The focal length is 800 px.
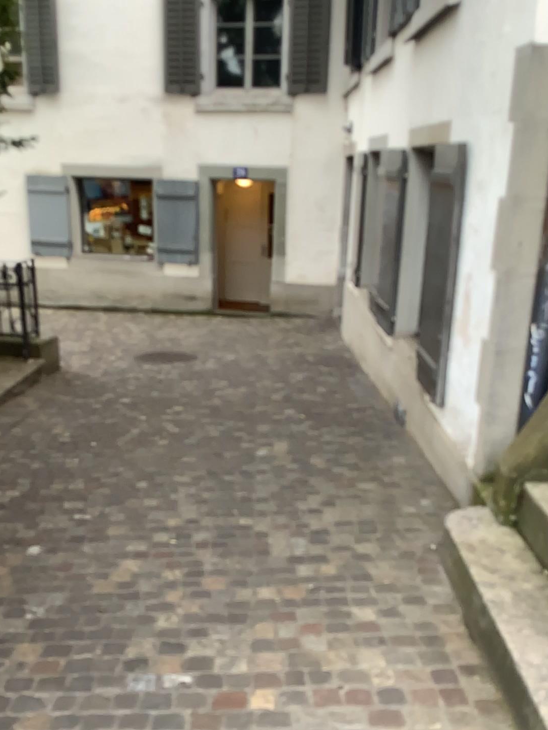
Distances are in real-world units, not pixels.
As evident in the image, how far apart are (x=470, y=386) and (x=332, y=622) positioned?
5.17ft

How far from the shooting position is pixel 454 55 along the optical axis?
15.9 feet

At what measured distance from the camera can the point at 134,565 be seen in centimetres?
352

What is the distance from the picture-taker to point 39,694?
2.52 meters

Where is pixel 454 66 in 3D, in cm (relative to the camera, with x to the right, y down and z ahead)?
(106, -175, 486)

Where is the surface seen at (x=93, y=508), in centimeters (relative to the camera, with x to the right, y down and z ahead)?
(-97, 77, 423)

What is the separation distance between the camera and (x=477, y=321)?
13.3 feet

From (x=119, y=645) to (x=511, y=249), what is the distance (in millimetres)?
2389

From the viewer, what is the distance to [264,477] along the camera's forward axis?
4671 millimetres

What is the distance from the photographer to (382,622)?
9.74 ft

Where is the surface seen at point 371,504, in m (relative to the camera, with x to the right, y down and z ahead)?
(0.51, 0.73, 4.20)

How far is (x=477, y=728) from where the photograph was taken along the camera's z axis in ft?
7.71

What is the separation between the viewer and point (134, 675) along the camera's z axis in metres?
2.63

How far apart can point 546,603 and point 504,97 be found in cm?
221

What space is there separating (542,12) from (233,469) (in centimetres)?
285

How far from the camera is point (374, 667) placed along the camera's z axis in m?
2.67
